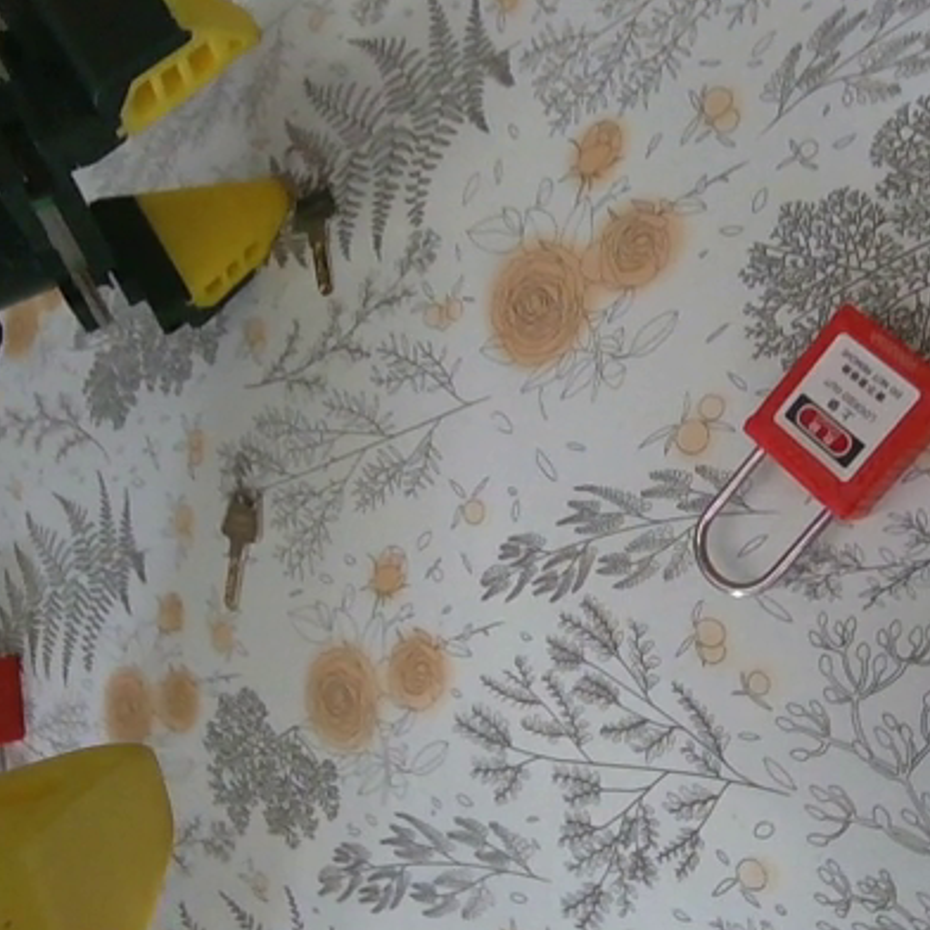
Measured only along the gripper's pointing direction, how far away from the fingertips is the red plastic padlock at 852,418 (inches)? No need to be exact. -> 6
What lateral offset do the fingertips have to make up to be aligned with the red plastic padlock at 852,418 (inches)? No need to be exact. Count left as positive. -> -3
